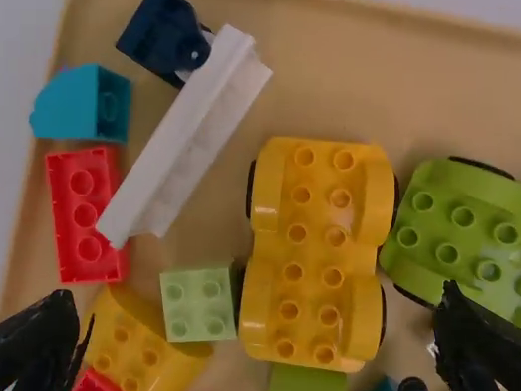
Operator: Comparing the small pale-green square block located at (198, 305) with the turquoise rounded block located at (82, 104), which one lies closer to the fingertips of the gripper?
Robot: small pale-green square block
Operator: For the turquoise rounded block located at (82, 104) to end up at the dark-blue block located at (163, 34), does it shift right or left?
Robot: right
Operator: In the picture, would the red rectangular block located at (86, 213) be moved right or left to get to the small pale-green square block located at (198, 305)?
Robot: right
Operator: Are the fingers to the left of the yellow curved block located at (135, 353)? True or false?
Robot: False.
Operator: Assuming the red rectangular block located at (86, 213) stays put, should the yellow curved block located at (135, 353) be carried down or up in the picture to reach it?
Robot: up
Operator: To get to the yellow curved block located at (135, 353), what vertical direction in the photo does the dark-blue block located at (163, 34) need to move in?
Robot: down
